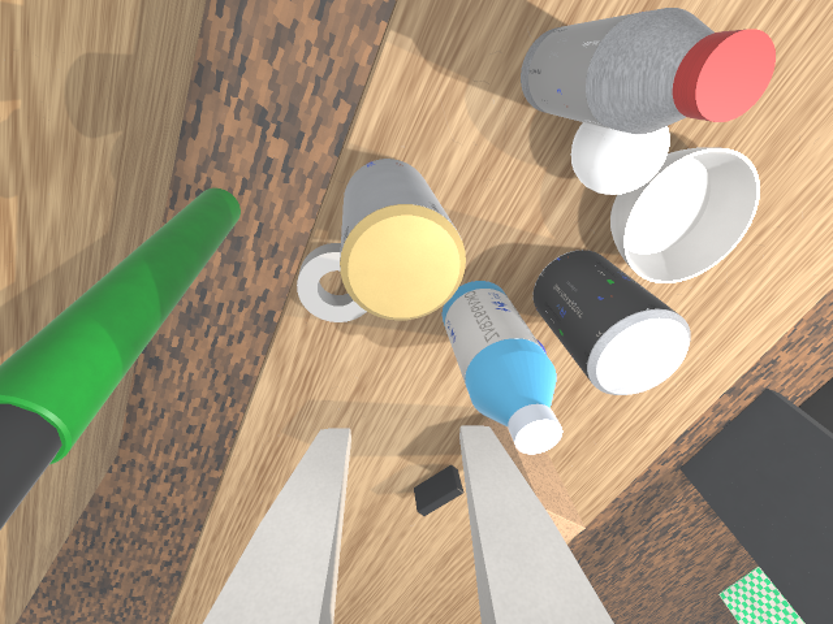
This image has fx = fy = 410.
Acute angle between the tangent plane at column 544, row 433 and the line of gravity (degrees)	90
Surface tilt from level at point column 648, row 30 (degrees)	68
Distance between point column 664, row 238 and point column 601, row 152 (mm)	143
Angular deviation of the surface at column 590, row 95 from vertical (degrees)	0
